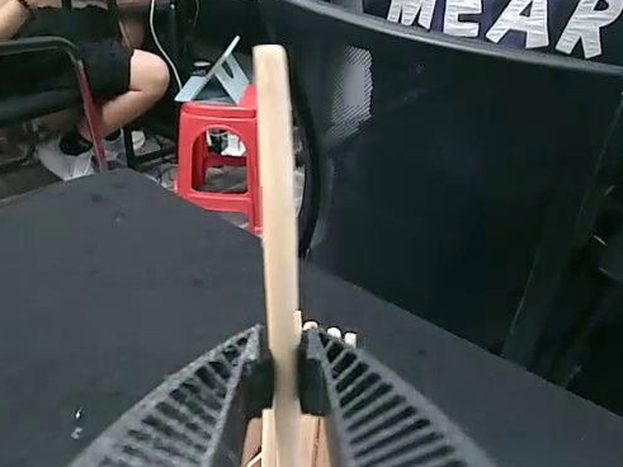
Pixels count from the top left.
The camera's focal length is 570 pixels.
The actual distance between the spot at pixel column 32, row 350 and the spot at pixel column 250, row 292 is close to 173 mm.
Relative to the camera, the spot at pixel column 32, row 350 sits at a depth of 437 mm.
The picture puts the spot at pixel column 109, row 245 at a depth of 545 mm.
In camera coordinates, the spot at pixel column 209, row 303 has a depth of 485 mm.
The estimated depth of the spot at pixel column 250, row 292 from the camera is 498 mm.
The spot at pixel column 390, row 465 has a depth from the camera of 89 mm.
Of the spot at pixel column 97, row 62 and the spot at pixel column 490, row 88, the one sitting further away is the spot at pixel column 97, row 62.
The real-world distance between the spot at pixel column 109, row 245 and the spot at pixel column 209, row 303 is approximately 130 mm.
